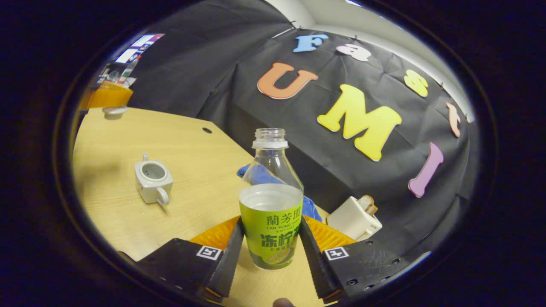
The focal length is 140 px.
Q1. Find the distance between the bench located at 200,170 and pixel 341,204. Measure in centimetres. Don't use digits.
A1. Fifty-eight centimetres

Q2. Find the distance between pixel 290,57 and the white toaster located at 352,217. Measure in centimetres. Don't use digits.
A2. One hundred nine centimetres

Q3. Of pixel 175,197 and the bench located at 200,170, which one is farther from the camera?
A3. The bench located at 200,170

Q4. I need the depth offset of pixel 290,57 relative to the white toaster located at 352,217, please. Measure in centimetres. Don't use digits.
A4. Thirty-six centimetres

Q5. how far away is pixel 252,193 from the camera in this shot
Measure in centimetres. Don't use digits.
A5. Ten centimetres

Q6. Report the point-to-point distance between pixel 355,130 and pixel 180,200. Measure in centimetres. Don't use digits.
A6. Sixty-nine centimetres

